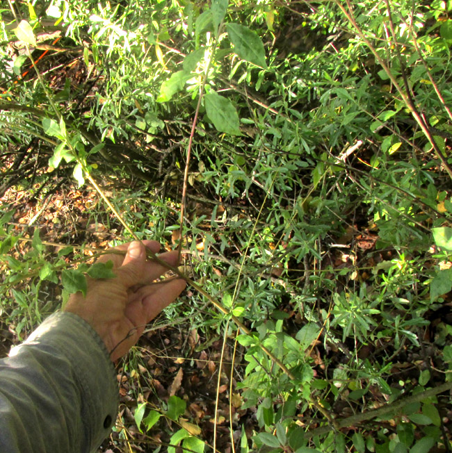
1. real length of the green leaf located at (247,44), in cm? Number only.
6.6
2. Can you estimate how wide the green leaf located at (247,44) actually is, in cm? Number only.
3.3
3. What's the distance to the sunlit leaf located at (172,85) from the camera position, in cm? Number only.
65.9
